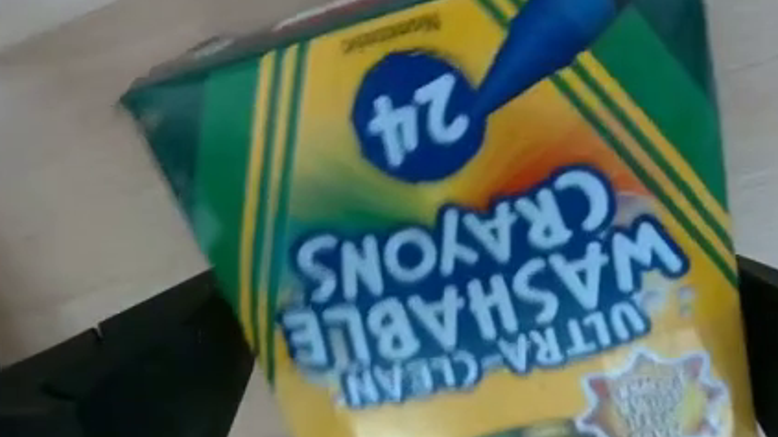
What's the distance between the gripper's fingertips and the crayon box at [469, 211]? I need it in centimeters. My estimate: 3.5 cm.
